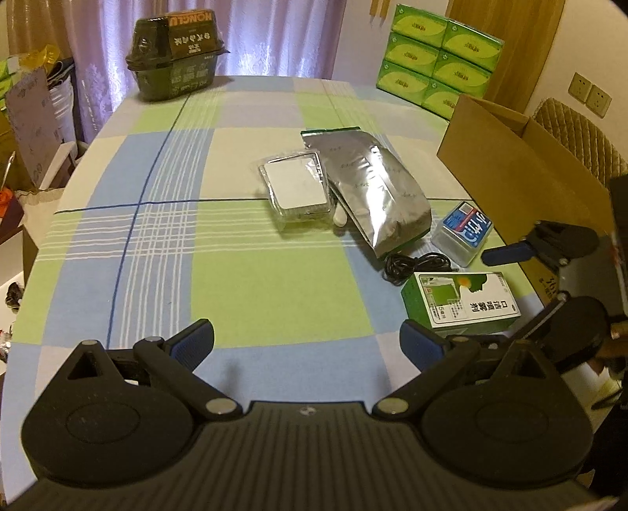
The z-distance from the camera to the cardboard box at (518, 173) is 29.2 cm.
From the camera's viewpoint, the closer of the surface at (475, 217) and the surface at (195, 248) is the surface at (195, 248).
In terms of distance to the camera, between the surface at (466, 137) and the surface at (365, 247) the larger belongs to the surface at (466, 137).
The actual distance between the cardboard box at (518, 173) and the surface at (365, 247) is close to 23.1 cm.
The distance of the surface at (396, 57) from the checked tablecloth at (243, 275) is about 64.0 cm.
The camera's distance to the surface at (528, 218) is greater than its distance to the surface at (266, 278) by 3.8 cm.
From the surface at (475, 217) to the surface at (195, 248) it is 31.0 cm.
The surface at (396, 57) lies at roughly 56.9 cm from the camera.
